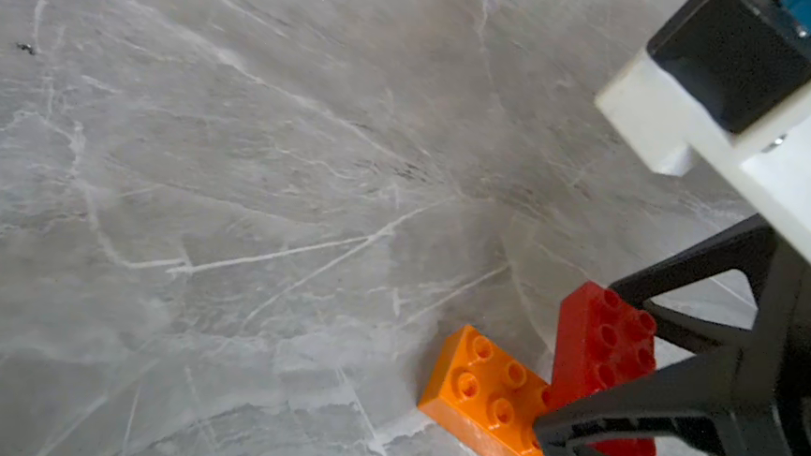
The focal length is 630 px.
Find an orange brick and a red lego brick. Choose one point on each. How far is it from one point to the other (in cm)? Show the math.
Orange brick: pixel (481, 398), depth ≈ 23.9 cm
Red lego brick: pixel (606, 332), depth ≈ 24.6 cm
Difference in the image plane ≈ 5.4 cm
Depth difference = 24.6 - 23.9 = 0.7 cm
Total distance = √(difference in the image plane² + depth difference²) = √(5.4² + 0.7²) = 5.4 cm
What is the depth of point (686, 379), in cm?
17.1
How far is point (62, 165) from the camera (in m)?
0.238
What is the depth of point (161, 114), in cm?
26.5
